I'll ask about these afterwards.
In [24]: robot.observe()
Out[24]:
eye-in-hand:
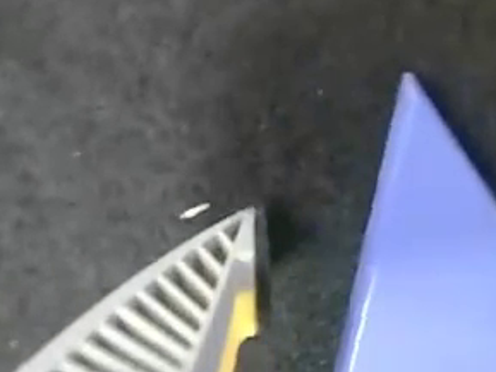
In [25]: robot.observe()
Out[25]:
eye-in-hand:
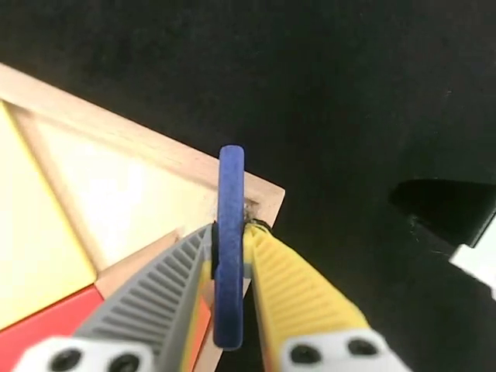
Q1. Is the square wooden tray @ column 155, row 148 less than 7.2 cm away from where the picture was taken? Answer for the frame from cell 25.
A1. No.

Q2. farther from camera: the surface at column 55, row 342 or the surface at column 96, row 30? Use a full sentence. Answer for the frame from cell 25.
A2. Comparing the surface at column 55, row 342 with the surface at column 96, row 30, the object at greater depth is the surface at column 96, row 30.

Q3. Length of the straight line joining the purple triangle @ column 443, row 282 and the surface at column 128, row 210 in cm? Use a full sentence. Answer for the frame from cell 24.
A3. Measured in 3D, the distance from the purple triangle @ column 443, row 282 to the surface at column 128, row 210 is 5.0 cm.

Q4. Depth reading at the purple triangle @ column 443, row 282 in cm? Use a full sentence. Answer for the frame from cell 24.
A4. The z-distance from the camera to the purple triangle @ column 443, row 282 is 11.8 cm.

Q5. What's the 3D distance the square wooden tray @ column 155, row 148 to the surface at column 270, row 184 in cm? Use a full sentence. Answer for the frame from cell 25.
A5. The estimated distance from the surface at column 270, row 184 to the square wooden tray @ column 155, row 148 is 5.0 cm.

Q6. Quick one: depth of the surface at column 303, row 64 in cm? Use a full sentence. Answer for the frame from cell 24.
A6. The distance between the camera and the surface at column 303, row 64 comes out to 11.2 cm.

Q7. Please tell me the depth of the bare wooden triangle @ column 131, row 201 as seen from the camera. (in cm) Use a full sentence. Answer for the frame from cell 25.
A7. The distance between the lens and the bare wooden triangle @ column 131, row 201 is 13.2 cm.

